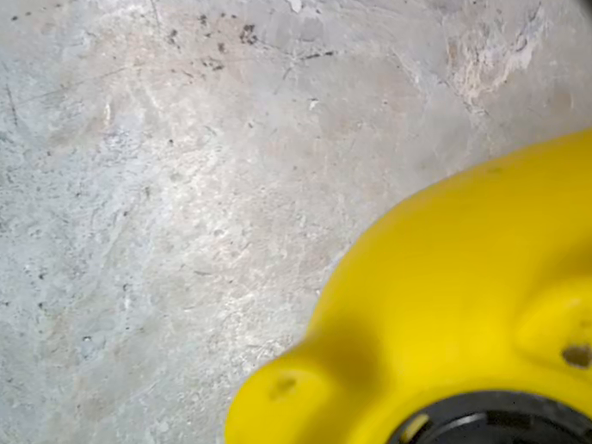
[request] So how far away from us is the spot at (221, 5) in this picture? In cm, please. Number only.
[reply] 19.3
[request] Tell which is farther away: the spot at (498, 343) or the spot at (157, 188).
[reply] spot at (157, 188)
[request] Determine whether the spot at (374, 289) is positioned farther from the camera than the spot at (107, 180). (Y/N)
[reply] N
[request] distance from camera to the spot at (397, 369)? In cm, please. Number only.
[reply] 9.1
[request] Taking depth into account, what's the distance between the spot at (397, 369) and the spot at (243, 408)? In cm, please. Number only.
[reply] 2.3
[request] I'd like the distance from the camera to the spot at (243, 408). In cm, please. Number only.
[reply] 9.7
[request] What's the length of the vector from the spot at (107, 180) to the spot at (374, 289)? In cm, please. Number only.
[reply] 13.8
[request] What's the straight distance from the spot at (221, 5) over to the spot at (498, 343)? In cm, please. Number only.
[reply] 14.5
